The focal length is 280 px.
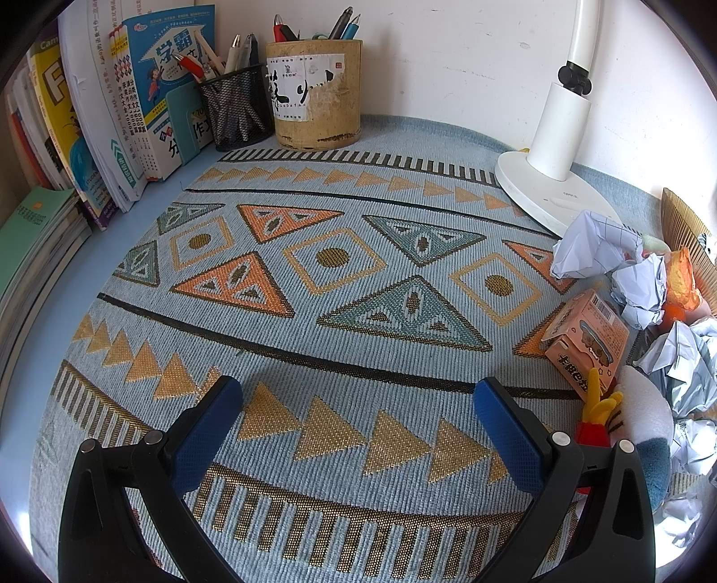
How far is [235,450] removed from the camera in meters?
0.088

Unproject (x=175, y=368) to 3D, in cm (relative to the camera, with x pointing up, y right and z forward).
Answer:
(-3.1, -8.3, 10.6)

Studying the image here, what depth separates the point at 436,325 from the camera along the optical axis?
0.121m

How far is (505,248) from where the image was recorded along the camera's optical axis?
0.498 ft

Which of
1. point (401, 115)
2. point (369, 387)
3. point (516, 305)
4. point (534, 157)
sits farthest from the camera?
point (401, 115)

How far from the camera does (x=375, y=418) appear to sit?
0.097m

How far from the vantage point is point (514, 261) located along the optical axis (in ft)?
0.477

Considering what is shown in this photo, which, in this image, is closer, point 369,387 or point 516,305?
point 369,387

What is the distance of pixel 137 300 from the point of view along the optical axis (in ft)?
0.425

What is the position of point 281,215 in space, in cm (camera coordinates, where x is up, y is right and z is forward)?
(5.6, -4.7, 16.8)

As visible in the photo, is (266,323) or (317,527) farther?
(266,323)

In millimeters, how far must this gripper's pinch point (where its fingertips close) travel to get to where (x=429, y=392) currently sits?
41

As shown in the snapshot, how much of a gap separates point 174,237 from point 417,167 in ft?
0.647

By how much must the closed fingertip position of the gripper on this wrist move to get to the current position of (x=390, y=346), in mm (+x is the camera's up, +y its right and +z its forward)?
(16, 15, -16)

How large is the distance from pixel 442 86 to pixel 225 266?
0.879ft

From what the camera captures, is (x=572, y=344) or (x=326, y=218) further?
(x=326, y=218)

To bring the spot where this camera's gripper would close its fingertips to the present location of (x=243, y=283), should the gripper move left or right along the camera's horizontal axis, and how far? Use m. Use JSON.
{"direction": "left", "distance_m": 0.058}

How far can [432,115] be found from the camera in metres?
0.241

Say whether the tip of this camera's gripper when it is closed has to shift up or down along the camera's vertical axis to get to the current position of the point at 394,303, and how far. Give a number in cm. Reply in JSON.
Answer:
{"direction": "up", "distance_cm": 3.4}

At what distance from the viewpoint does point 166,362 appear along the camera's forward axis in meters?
0.108

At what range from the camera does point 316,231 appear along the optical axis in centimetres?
15.8

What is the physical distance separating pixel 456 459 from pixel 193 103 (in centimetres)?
37.3

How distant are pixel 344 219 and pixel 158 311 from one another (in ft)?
0.404

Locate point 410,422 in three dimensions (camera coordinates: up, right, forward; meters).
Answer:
(-0.045, 0.021, 0.096)

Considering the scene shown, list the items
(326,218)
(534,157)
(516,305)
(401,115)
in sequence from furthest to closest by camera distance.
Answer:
1. (401,115)
2. (534,157)
3. (326,218)
4. (516,305)

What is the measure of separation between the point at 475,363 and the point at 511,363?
0.018m

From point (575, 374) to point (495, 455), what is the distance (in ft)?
0.172
